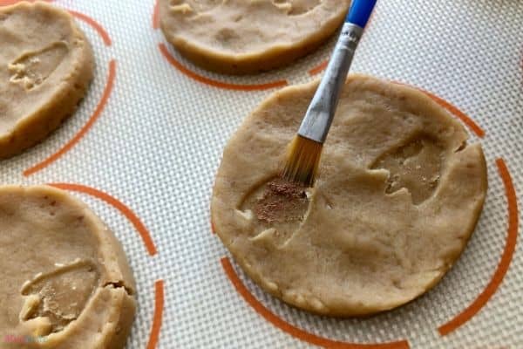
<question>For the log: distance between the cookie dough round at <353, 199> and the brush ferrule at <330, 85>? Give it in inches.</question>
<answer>1.1</answer>
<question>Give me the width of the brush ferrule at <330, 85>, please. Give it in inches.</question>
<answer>0.2</answer>
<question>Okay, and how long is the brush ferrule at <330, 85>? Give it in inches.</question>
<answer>1.1</answer>
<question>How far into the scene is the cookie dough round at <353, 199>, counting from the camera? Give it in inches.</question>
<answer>8.0</answer>
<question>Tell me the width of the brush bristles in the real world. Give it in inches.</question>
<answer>0.3</answer>
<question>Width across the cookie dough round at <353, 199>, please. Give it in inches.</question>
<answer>2.5</answer>
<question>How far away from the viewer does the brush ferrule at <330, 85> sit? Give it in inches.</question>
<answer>7.7</answer>
